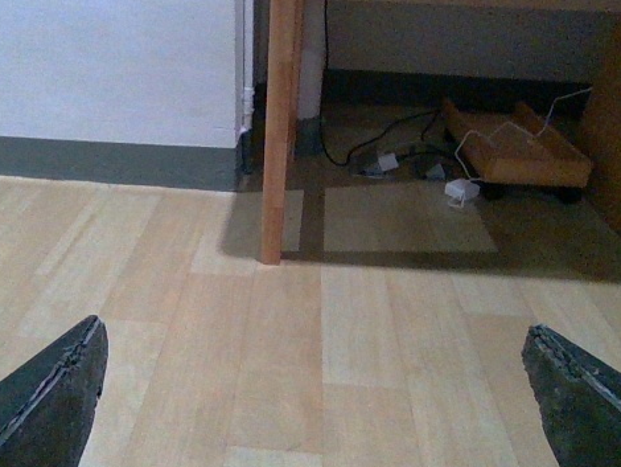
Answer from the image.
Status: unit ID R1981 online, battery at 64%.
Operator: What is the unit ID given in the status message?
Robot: R1981
Operator: Based on this photo, what's the distance between the desk leg @ 282,90 and the spot at pixel 502,283?
Robot: 54.9 centimeters
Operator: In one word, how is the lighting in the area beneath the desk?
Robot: Dim
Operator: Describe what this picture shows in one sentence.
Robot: A light wood floor stretches toward a white wall with a grey baseboard, with a wooden desk leg in the middle and cables, plugs and a low wooden stand in the shadows under the desk, while dark gripper fingers show at both lower corners.
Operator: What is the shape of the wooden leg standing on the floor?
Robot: Long, straight and rectangular
